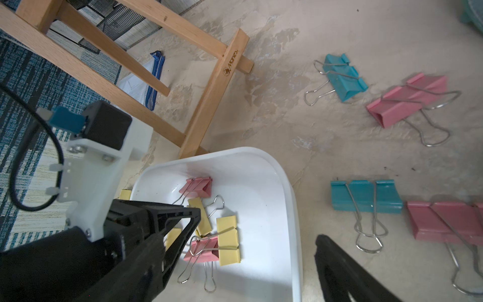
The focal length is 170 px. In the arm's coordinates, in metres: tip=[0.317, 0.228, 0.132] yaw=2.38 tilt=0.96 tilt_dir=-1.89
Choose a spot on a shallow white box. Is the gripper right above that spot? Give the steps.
Shallow white box: pixel (293, 209)
Where the gripper would land: (294, 234)
Gap right in the picture ≈ 0.017 m
Gap up in the picture ≈ 0.021 m
Picture right, in the arm's axes = (cos(yaw), sin(yaw)) = (cos(2.38), sin(2.38)) = (-0.724, 0.690)
Picture up, in the arm's axes = (-sin(yaw), cos(yaw)) = (-0.690, -0.724)
Move = gap right * picture right + gap up * picture up = 0.017 * (-0.724, 0.690) + 0.021 * (-0.690, -0.724) = (-0.027, -0.003) m
Goal = tip + move = (0.317, 0.228) + (-0.027, -0.003) = (0.290, 0.225) m
Length of the move = sqrt((-0.027)^2 + (-0.003)^2) = 0.027 m
Lined up (within 0.02 m)? 0.027 >= 0.02, so no
